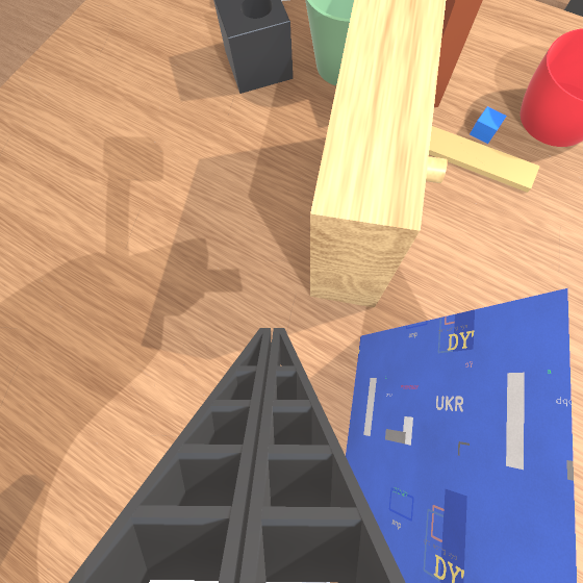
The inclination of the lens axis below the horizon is 72°.
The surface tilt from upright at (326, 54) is 10°.
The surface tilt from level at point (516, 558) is 67°.
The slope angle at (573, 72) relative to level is 80°.
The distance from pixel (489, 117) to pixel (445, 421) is 297mm.
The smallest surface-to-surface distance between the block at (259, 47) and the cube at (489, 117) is 189mm.
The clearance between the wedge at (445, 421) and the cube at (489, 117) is 209mm.
